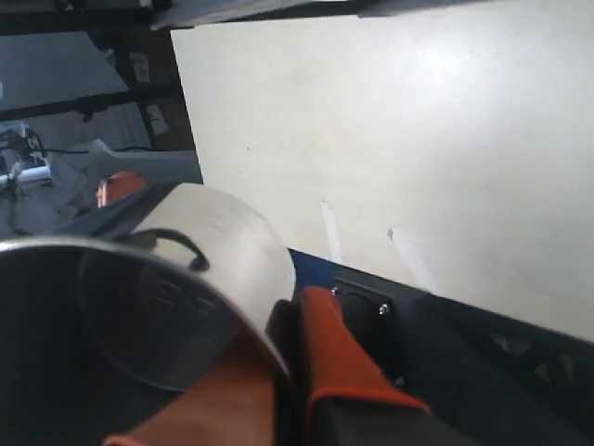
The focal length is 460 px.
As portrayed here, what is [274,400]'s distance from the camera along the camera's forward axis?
0.07 m

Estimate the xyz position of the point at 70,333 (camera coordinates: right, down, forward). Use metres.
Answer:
(-0.064, 0.037, 0.132)

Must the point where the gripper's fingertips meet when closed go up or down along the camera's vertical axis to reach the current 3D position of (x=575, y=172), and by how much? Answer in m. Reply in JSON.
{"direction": "up", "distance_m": 0.050}

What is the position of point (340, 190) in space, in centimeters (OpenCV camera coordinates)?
(4.5, -1.5, 46.1)

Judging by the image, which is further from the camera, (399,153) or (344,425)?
(399,153)

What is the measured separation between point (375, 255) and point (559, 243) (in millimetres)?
183

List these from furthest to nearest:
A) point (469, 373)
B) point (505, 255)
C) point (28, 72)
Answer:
point (28, 72) > point (469, 373) > point (505, 255)

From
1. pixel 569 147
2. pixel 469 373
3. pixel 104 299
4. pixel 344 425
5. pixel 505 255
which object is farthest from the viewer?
pixel 469 373

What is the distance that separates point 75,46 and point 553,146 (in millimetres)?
1783

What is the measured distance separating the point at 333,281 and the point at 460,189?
219 millimetres

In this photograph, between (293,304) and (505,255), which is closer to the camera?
(293,304)

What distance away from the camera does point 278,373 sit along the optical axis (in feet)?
0.27

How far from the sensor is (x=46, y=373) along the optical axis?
0.12 meters

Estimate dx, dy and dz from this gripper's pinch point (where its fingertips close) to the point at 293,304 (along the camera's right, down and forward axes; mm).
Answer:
(0, -9, -13)

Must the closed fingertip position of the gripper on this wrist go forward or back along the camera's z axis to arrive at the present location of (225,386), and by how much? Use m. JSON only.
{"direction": "back", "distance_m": 0.047}

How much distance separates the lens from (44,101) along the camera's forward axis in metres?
1.60

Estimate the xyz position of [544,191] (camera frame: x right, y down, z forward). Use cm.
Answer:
(14.9, -0.8, 27.6)

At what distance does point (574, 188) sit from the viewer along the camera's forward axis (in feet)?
0.85

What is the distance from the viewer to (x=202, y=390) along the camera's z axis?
0.236ft

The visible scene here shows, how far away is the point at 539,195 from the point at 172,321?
23.6 centimetres

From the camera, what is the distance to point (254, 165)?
623mm

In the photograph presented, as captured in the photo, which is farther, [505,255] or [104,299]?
[505,255]

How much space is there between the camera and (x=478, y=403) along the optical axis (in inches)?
14.21

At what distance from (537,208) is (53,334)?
26.7 centimetres

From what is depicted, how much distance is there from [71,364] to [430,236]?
294mm

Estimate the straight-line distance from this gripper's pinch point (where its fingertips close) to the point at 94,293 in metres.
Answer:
0.06

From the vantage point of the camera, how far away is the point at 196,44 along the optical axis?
69.3cm
